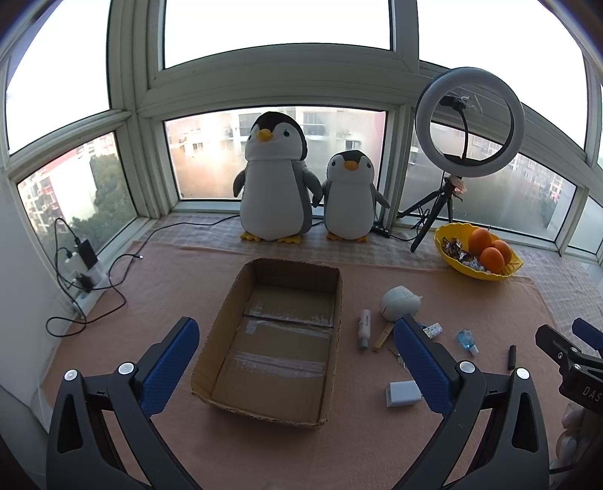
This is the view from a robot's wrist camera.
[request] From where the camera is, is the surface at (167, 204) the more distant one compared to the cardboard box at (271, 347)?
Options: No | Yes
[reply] Yes
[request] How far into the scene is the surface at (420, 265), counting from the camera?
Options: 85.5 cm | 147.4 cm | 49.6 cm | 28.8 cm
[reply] 49.6 cm
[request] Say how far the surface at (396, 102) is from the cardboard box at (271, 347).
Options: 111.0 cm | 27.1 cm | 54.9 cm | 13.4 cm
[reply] 54.9 cm
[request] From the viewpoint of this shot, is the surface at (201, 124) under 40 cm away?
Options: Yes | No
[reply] No
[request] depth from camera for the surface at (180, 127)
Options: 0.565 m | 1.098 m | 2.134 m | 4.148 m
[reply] 0.565 m
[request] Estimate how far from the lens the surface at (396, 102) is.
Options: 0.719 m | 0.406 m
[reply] 0.406 m
